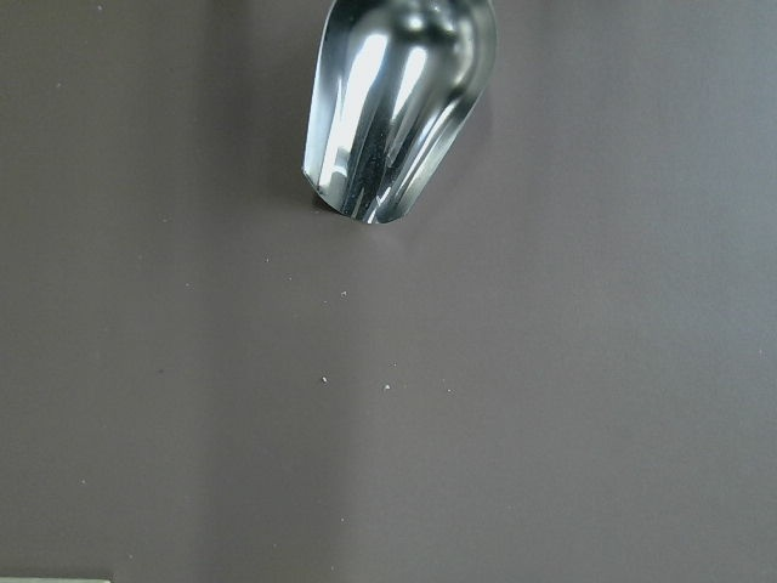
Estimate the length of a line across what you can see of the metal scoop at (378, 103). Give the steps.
Real size ~ 8.8 cm
Opposite edges: (314, 94), (466, 117)
Size in the image = sqrt((466 - 314)**2 + (117 - 94)**2) = 154 px
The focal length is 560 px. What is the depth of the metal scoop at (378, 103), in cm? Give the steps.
Distance = focal length * real size / size in the image = 560 * 8.8 / 154 = 32.0 cm
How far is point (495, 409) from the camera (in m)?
0.343
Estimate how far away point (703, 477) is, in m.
0.332
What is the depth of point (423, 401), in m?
0.346
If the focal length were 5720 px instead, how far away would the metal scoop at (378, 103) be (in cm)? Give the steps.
Distance = focal length * real size / size in the image = 5720 * 8.8 / 154 = 326.9 cm
